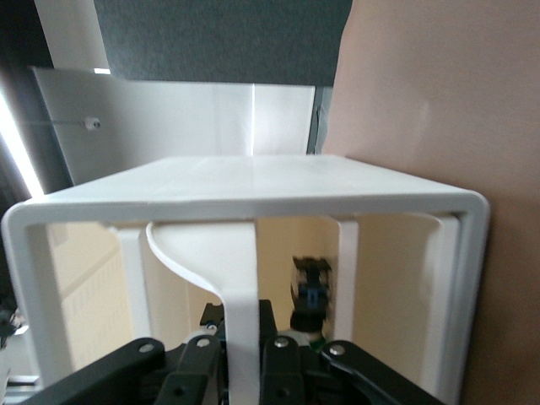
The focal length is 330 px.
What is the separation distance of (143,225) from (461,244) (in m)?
0.20

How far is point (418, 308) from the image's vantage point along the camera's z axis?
25.2cm

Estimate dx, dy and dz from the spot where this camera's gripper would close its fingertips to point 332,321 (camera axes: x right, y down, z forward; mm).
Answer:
(56, 27, 86)

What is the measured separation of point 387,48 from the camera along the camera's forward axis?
14.73 inches

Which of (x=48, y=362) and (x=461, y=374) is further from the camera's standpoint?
(x=461, y=374)

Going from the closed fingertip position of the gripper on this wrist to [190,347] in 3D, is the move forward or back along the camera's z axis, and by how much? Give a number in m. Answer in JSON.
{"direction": "back", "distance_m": 0.048}

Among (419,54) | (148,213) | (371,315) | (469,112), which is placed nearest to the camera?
(148,213)

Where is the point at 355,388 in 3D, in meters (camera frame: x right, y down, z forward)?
(0.026, 0.057, 0.102)

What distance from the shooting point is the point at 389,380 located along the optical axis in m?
0.10

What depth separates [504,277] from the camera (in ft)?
0.66

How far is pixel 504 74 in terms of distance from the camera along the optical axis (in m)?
0.20

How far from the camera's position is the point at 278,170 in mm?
325

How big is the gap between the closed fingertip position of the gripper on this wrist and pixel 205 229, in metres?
0.07

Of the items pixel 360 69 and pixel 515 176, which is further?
pixel 360 69

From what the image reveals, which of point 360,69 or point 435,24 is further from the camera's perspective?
point 360,69

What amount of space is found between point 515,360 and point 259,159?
13.37 inches

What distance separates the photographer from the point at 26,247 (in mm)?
189

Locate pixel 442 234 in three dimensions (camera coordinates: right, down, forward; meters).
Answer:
(0.113, 0.019, 0.216)

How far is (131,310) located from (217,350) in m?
0.11

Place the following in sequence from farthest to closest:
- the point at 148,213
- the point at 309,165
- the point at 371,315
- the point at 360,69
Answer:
1. the point at 360,69
2. the point at 309,165
3. the point at 371,315
4. the point at 148,213

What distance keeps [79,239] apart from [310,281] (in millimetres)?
181

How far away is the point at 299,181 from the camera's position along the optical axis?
251mm

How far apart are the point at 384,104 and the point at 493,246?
22.6cm

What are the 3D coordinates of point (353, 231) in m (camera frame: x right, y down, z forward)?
(0.051, 0.016, 0.209)

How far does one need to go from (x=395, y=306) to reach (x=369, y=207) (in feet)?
0.40

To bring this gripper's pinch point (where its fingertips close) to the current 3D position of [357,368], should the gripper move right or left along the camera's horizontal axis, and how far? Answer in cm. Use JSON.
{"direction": "right", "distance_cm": 3.7}

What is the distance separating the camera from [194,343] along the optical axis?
0.387ft
